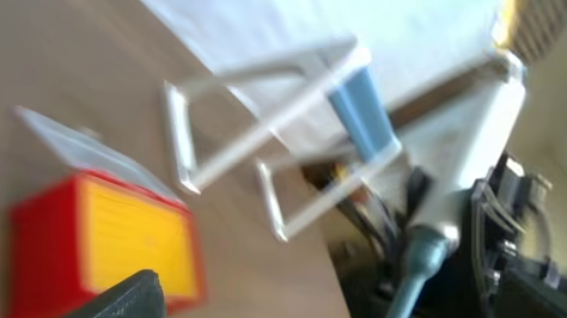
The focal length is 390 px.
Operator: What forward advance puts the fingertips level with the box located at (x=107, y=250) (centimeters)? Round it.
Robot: 11 centimeters
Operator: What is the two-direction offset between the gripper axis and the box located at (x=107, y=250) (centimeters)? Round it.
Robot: Left 14 centimeters, down 9 centimeters
